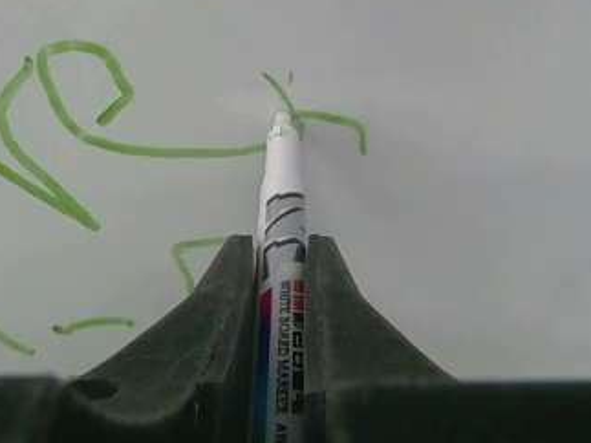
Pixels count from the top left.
Assess if pixel (52, 216) is at a larger distance from the camera than pixel (339, 427). (Y/N)
Answer:
Y
Assess if pixel (269, 96) is at a larger distance from the camera than pixel (273, 310). (Y/N)
Answer:
Y
Assess if pixel (535, 187) is at a larger distance from the camera than pixel (96, 143). (Y/N)
Answer:
Y
Straight-line distance, pixel (577, 52) to pixel (535, 187)?
Answer:
4.1 cm
Is pixel (577, 52) nearer than 10 cm to the camera or not? (Y/N)
Answer:
N
Tell me how far it is between pixel (269, 96) and pixel (339, 427).
Answer:
15.1 cm
